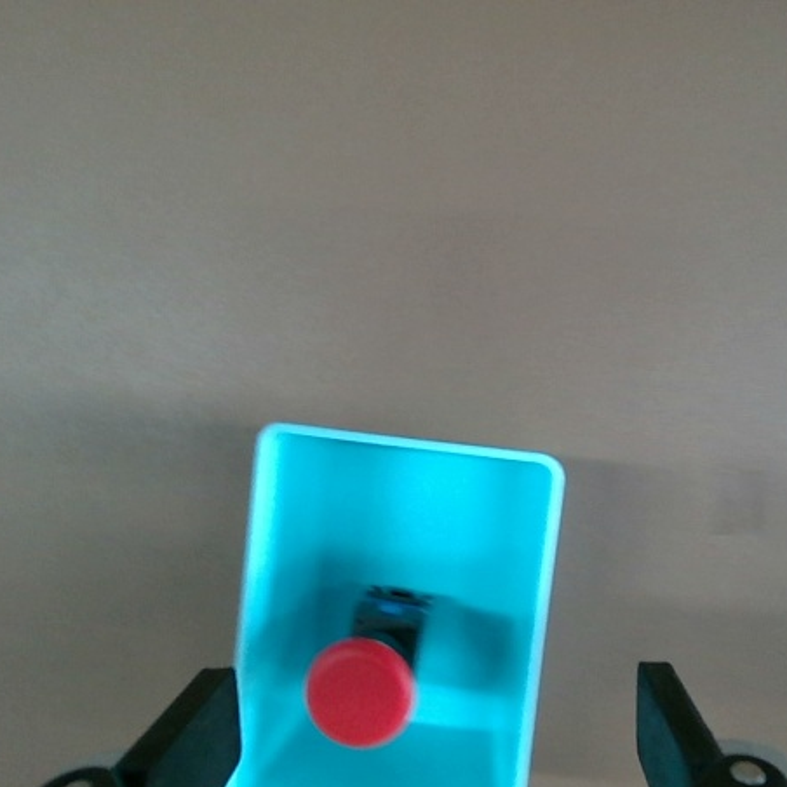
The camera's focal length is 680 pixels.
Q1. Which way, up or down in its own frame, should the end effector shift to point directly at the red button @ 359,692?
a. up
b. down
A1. b

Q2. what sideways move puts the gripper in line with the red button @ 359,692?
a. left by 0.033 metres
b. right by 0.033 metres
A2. a

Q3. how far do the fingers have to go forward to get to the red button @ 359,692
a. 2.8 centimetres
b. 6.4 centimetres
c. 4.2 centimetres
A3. b

